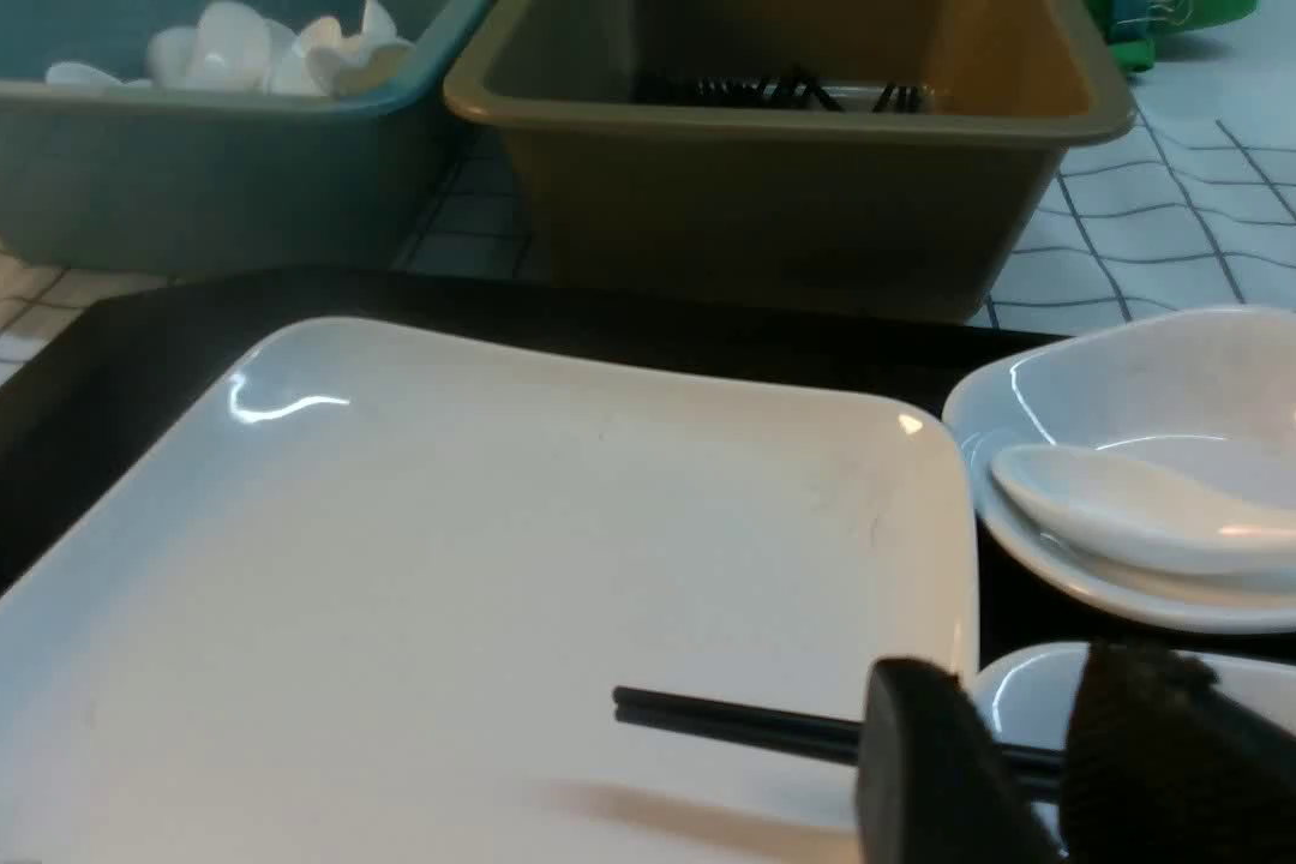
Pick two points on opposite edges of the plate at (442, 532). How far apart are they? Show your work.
Actual size ≈ 27.0 cm
Edges: (10, 591), (975, 591)
Size in pixels = 975 - 10 = 965 px
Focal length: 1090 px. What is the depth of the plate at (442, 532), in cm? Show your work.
Depth = focal length · actual size / size in pixels = 1090 · 27.0 / 965 = 30.5 cm
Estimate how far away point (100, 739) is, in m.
0.280
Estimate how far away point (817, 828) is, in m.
0.255
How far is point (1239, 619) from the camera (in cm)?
28.2
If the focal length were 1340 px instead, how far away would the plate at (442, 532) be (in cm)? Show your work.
Depth = focal length · actual size / size in pixels = 1340 · 27.0 / 965 = 37.5 cm
